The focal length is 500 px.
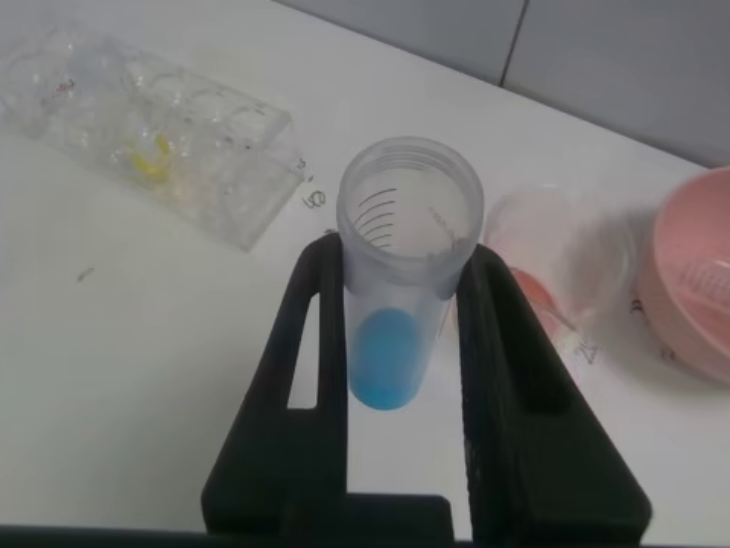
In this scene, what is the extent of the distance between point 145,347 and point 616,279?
0.349 metres

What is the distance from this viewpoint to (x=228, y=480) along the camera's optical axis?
0.225 feet

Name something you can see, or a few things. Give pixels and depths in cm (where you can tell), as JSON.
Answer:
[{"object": "container", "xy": [568, 250], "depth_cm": 38.3}, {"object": "clear rack", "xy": [136, 130]}]

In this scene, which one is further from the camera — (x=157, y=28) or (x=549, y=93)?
(x=157, y=28)

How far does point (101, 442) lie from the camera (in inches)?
12.49

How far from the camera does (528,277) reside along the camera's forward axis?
0.365m

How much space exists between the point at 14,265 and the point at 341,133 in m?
0.287

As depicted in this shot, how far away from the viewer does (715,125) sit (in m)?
0.388

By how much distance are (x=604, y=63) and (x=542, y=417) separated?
40.3 cm

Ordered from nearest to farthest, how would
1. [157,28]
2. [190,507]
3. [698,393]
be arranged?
[190,507] < [698,393] < [157,28]

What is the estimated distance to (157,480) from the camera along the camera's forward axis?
30.7 centimetres

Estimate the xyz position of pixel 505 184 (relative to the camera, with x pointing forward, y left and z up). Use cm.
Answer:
(41.2, -11.6, 7.4)

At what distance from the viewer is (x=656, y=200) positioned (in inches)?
15.93

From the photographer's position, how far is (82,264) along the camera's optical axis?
1.250ft

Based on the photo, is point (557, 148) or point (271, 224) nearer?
point (271, 224)

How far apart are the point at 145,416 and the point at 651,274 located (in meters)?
0.335

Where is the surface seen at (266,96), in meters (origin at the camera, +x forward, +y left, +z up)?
(0.460, 0.092, 0.165)

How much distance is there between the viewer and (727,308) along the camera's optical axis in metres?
0.337
